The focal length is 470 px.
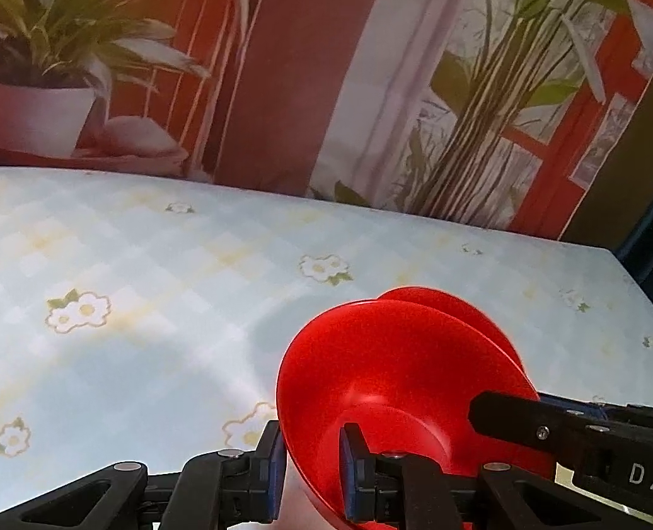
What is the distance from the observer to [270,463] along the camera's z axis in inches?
3.98

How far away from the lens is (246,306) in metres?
0.32

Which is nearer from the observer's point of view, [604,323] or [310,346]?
[310,346]

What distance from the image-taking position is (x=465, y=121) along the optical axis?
50.6 cm

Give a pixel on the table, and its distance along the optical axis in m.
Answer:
(67, 274), 0.291 m

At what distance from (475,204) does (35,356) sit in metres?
0.51

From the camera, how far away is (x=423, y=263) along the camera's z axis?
0.43 m

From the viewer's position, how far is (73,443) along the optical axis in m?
0.20

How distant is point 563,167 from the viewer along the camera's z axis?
1.829ft

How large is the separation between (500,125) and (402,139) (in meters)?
0.12

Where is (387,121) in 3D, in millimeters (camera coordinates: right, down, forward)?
(67, -158, 498)

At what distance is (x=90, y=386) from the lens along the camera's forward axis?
9.14 inches

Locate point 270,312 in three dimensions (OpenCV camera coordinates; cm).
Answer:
(-3.9, 3.2, 32.2)

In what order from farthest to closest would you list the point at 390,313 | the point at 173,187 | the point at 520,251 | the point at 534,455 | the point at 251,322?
the point at 520,251 → the point at 173,187 → the point at 251,322 → the point at 390,313 → the point at 534,455

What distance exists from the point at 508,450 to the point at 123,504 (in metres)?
0.16

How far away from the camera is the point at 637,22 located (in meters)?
0.42

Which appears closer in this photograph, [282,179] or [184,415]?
[184,415]

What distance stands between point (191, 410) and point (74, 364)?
2.96 inches
